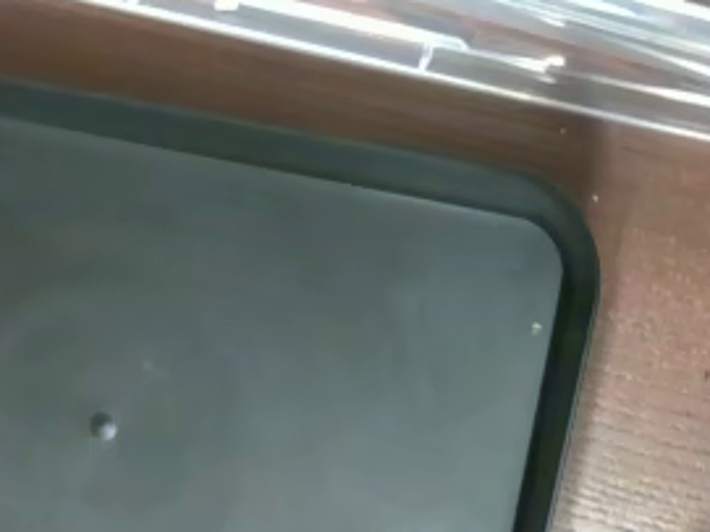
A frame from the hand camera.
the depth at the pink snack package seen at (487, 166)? Pink snack package not visible.
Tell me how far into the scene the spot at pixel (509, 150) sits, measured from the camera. 233 millimeters.
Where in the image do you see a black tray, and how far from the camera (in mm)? (129, 376), 265 millimeters
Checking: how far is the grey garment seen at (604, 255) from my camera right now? Not in this picture.
